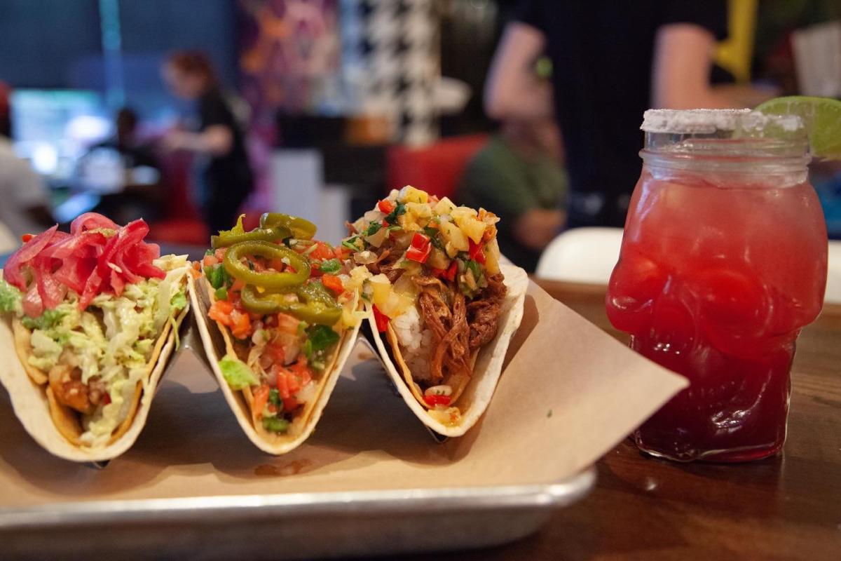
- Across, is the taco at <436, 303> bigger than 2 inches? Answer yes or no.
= Yes.
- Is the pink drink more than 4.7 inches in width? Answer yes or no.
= No.
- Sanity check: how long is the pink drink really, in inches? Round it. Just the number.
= 4
